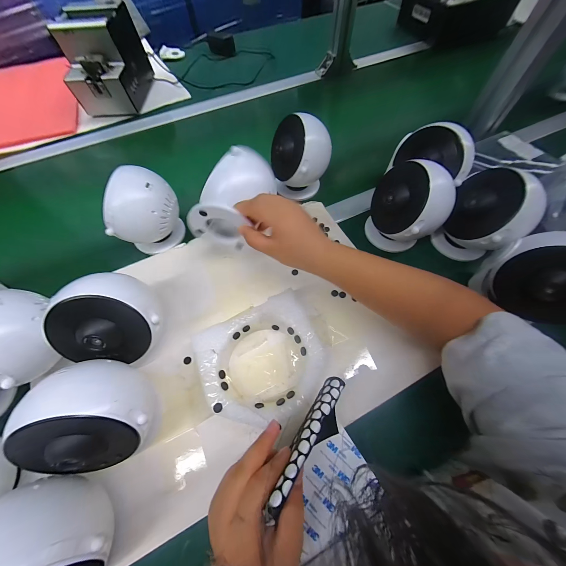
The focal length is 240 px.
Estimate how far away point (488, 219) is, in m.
0.31
